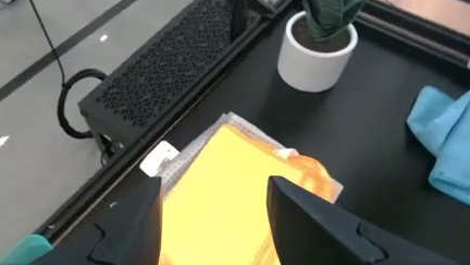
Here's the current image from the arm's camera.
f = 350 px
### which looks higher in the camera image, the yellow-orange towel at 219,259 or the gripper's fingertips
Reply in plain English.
In the camera image, the gripper's fingertips appear higher than the yellow-orange towel at 219,259.

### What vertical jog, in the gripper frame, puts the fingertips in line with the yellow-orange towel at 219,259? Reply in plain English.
To line the gripper up with the yellow-orange towel at 219,259 in its own frame, it must move 19.2cm down.

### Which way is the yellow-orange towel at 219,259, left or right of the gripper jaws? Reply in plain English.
With respect to the fingers, the yellow-orange towel at 219,259 is located on the right.

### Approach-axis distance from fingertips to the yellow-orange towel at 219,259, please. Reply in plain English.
Only counting the approach direction, the yellow-orange towel at 219,259 is forward of the fingertip plane by 20.2cm.

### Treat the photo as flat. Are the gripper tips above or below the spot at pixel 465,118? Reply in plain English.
In the photo, the gripper tips are below the spot at pixel 465,118.

